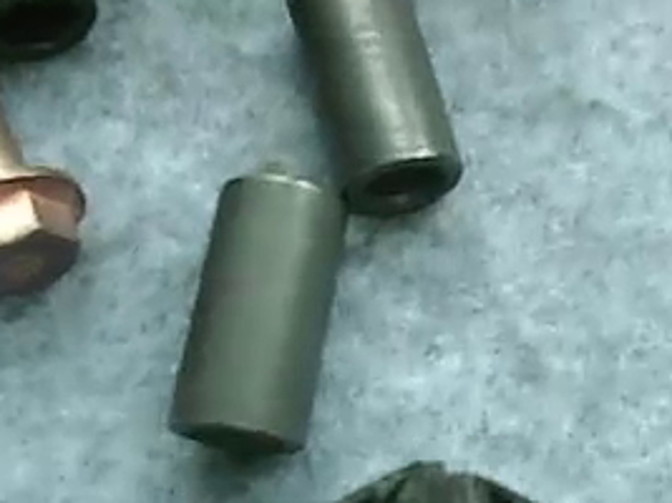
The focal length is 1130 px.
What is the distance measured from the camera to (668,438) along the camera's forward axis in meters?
0.15

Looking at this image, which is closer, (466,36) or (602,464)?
(602,464)

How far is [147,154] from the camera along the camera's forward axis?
0.566 ft

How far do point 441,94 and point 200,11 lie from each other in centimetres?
3.9

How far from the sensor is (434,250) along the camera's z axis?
0.16 m

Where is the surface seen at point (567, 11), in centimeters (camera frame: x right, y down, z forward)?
(3.6, -3.7, 17.4)

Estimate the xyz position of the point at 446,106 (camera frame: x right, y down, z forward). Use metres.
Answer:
(0.016, -0.022, 0.170)

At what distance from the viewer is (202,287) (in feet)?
0.50

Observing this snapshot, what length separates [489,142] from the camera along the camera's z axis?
0.551 ft

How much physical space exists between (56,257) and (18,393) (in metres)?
0.02

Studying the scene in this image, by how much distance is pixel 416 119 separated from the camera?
0.15 metres

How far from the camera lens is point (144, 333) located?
163 millimetres

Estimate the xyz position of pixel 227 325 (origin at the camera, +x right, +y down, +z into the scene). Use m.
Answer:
(-0.013, 0.009, 0.146)

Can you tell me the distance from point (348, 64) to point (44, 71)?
1.91 inches

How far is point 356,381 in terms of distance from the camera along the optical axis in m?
0.16

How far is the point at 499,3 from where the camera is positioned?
0.17 meters

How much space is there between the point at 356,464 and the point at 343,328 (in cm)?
1.9

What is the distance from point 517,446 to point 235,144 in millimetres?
61

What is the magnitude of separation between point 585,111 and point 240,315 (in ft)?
0.20
